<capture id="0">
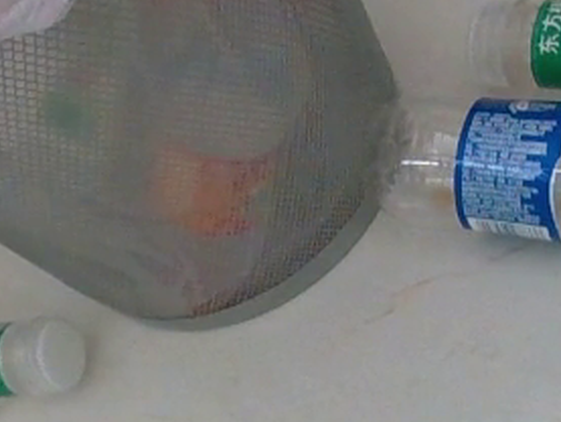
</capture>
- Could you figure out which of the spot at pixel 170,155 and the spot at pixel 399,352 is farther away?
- the spot at pixel 399,352
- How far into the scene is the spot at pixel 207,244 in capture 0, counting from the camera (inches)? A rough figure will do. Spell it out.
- fourteen inches
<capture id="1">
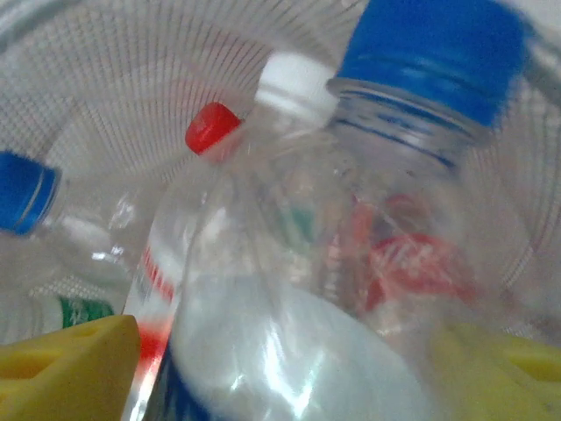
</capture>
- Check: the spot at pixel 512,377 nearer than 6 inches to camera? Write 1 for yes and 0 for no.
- 1
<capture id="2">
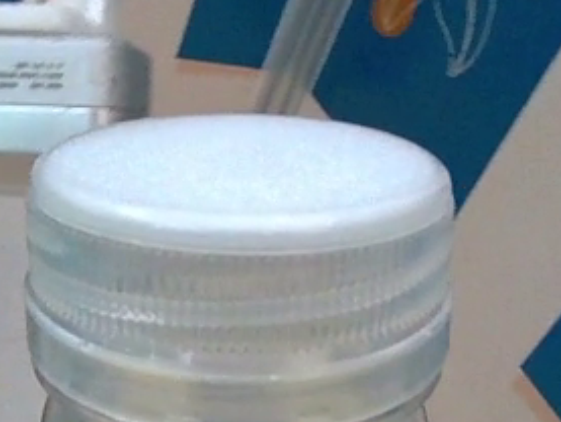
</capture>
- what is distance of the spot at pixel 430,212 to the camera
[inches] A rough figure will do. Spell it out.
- three inches
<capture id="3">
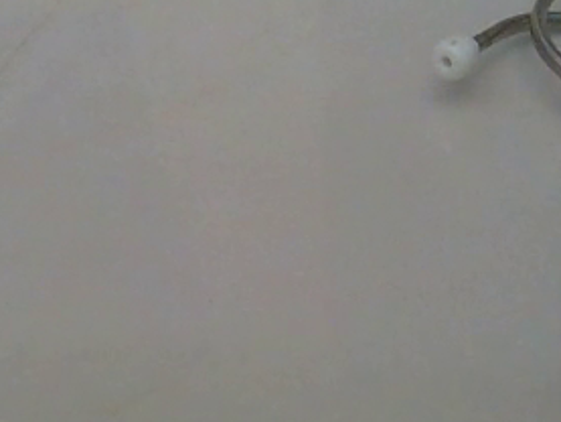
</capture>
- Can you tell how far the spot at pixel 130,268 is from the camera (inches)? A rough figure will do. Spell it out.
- eight inches
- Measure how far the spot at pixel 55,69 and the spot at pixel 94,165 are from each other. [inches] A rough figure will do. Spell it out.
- two inches
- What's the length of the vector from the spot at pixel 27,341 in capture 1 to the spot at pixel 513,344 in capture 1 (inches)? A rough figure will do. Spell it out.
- four inches
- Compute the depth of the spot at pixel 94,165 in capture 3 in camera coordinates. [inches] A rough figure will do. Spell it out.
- nine inches
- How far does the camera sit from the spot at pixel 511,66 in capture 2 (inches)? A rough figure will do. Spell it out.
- twenty-four inches
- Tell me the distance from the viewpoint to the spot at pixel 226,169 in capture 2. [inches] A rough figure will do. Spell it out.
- three inches
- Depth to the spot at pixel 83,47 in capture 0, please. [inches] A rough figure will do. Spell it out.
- ten inches
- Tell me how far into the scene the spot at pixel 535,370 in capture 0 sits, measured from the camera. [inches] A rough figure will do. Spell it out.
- thirteen inches
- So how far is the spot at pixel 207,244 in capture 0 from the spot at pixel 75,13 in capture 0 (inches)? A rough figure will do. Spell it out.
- five inches
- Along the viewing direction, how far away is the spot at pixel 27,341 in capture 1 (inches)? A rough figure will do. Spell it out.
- three inches
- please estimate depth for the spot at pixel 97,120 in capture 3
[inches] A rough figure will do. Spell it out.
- nine inches
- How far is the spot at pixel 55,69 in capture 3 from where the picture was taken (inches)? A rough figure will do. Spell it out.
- ten inches
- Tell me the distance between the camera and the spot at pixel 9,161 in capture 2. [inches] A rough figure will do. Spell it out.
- six inches
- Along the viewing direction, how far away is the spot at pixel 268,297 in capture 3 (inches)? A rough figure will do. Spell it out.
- eight inches
